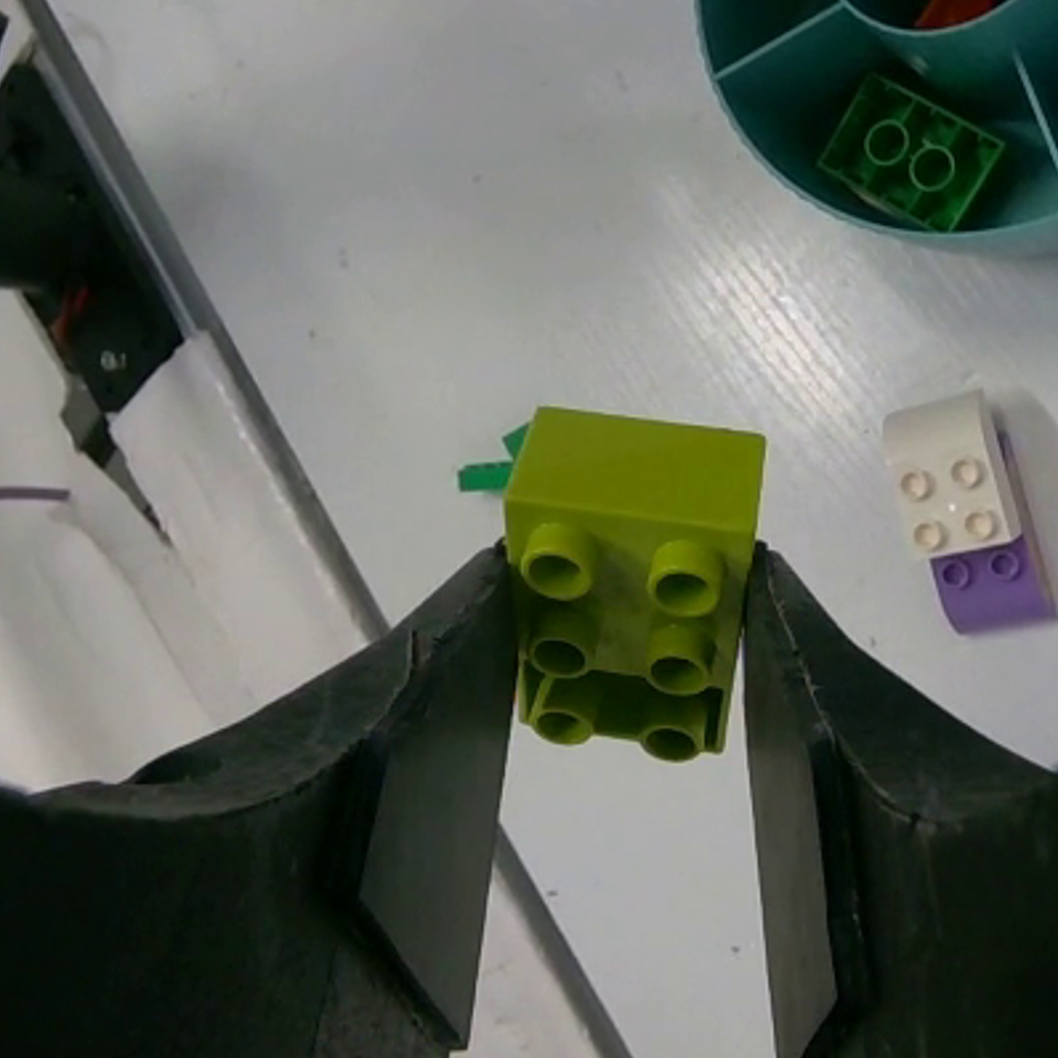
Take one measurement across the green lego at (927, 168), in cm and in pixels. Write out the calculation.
True size ~ 4.6 cm
Edge pixels: (841, 120), (976, 195)
Apparent size = sqrt((976 - 841)**2 + (195 - 120)**2) = 154 px
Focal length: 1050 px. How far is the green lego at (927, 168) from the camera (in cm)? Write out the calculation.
Distance = focal length * true size / apparent size = 1050 * 4.6 / 154 = 31.4 cm
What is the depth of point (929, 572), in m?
0.362
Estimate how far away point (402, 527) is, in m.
0.474
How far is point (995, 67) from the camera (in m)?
0.257
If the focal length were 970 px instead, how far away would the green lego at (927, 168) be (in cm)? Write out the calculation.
Distance = focal length * true size / apparent size = 970 * 4.6 / 154 = 29.0 cm
